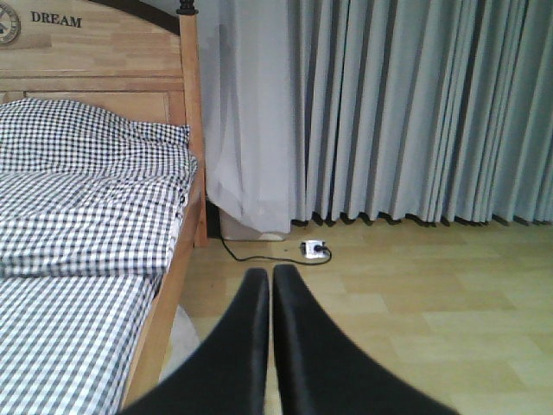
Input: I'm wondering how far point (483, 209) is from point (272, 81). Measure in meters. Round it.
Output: About 1.3 metres.
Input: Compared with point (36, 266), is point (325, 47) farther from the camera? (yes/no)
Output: Yes.
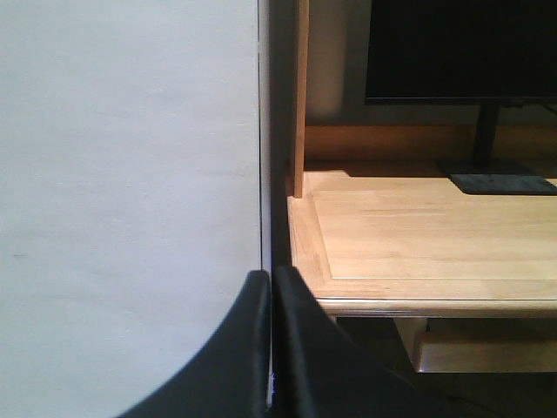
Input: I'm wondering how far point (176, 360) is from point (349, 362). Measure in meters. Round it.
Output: About 0.9 metres.
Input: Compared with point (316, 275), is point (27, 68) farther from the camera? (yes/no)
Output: Yes.
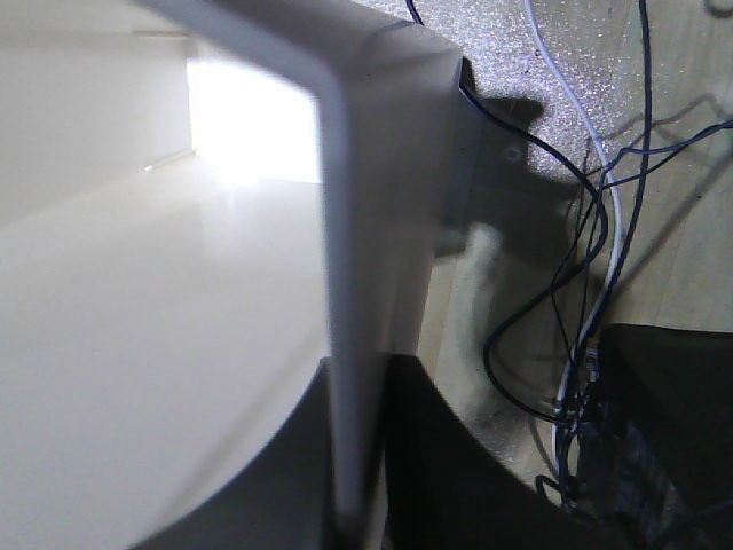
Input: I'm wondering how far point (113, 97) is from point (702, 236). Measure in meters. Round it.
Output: About 0.6 metres.
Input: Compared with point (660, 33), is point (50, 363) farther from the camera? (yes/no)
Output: No.
